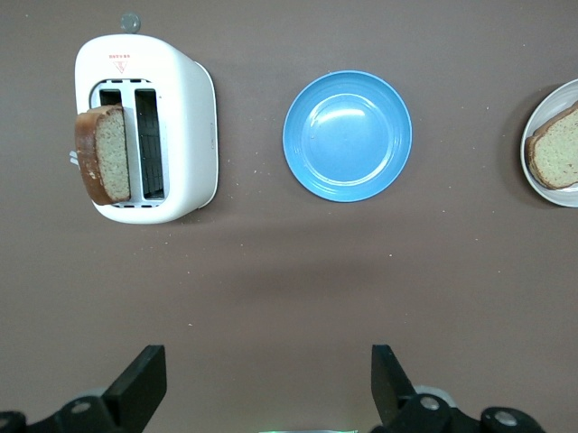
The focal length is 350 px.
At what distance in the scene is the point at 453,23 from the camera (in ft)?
1.711

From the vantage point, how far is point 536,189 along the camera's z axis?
1.806 ft

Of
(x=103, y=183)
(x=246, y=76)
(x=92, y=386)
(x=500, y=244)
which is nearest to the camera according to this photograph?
(x=103, y=183)

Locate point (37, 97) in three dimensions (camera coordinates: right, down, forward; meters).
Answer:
(-0.408, -0.197, 0.556)

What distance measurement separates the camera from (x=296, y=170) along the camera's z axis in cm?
55.3

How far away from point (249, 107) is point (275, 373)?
0.475 m

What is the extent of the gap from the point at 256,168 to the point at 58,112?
331 millimetres

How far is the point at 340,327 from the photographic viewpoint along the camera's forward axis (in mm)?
629

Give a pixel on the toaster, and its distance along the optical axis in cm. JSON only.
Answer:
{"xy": [191, 118], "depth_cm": 42.7}

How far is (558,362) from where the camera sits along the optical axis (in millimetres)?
633

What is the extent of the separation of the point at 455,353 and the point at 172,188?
0.567 meters

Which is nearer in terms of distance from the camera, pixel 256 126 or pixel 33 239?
pixel 256 126

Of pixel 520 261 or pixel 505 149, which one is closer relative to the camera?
pixel 505 149

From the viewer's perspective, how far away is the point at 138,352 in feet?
2.128

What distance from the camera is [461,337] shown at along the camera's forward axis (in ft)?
2.061

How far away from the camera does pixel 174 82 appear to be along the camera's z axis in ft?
1.312

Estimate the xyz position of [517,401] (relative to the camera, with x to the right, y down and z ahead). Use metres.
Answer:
(0.425, 0.341, 0.652)

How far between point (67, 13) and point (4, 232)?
0.379 meters
